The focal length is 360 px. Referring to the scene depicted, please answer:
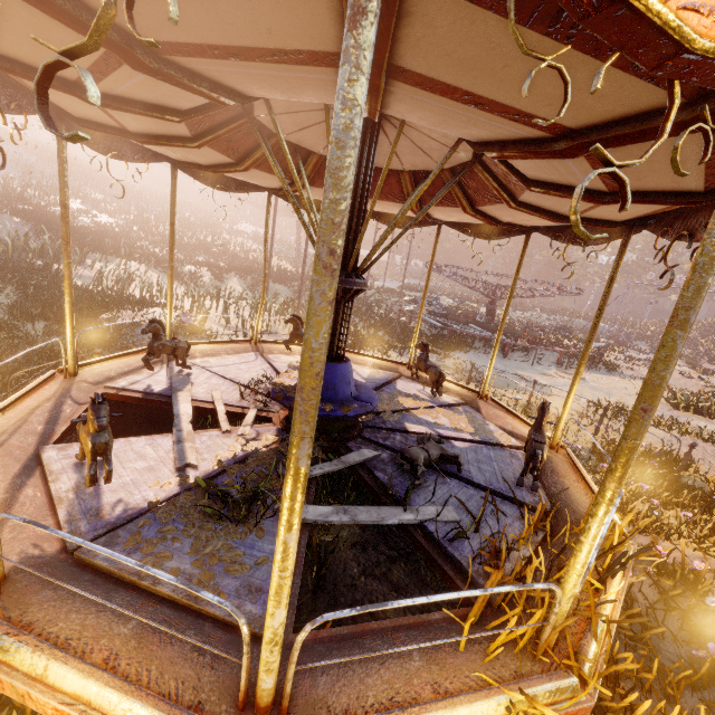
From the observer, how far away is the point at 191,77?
239cm

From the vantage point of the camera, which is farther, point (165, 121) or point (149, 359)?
point (149, 359)

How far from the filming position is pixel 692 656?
150 inches

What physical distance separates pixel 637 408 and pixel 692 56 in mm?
1608

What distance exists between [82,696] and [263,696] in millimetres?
923

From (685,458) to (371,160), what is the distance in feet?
32.0

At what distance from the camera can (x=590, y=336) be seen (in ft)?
17.0

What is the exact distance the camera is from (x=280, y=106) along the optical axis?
4.15 m

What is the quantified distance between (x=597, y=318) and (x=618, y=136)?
11.9 ft

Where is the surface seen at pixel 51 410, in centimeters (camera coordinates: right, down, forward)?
(-373, 65, 436)

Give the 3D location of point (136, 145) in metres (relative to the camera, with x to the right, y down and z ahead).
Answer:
(-3.48, -3.34, 5.64)

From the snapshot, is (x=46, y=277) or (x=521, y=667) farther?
(x=46, y=277)

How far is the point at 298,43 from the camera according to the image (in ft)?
5.95

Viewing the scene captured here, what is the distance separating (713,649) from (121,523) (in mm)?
5728

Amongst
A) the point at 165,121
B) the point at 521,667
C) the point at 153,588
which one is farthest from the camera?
the point at 165,121

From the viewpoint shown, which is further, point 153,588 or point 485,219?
point 485,219

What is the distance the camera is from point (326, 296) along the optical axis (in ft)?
4.27

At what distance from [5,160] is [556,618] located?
21.1 ft

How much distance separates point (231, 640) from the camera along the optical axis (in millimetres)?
2289

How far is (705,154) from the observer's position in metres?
1.39

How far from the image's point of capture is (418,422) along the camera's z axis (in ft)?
19.9

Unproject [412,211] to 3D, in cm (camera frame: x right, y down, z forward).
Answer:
(102, -268, 656)

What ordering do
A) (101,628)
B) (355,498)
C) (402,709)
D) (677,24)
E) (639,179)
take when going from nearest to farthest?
(677,24) → (402,709) → (101,628) → (639,179) → (355,498)
